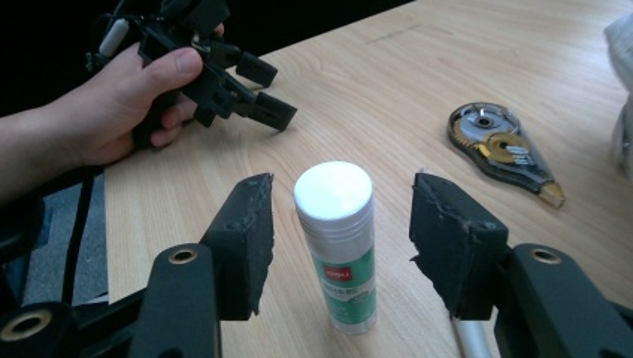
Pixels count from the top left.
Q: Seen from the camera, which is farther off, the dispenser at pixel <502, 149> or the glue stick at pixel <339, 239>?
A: dispenser
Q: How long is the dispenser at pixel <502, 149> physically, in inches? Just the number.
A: 3.9
